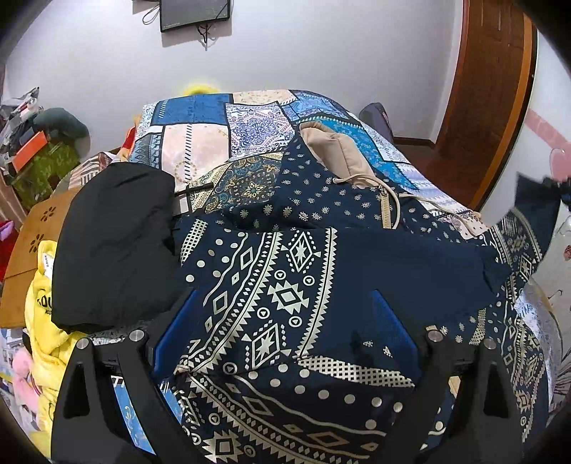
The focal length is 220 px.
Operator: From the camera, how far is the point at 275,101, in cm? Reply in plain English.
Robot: The point at 275,101 has a depth from the camera of 61.3 centimetres.
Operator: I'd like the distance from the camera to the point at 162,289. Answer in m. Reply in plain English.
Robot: Along the camera's viewing axis, the point at 162,289 is 0.182 metres out.
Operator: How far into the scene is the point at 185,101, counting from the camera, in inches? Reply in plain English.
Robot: The range from the camera to the point at 185,101 is 19.8 inches.
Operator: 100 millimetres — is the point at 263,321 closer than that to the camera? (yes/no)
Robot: no
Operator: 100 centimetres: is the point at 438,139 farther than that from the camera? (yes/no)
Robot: yes
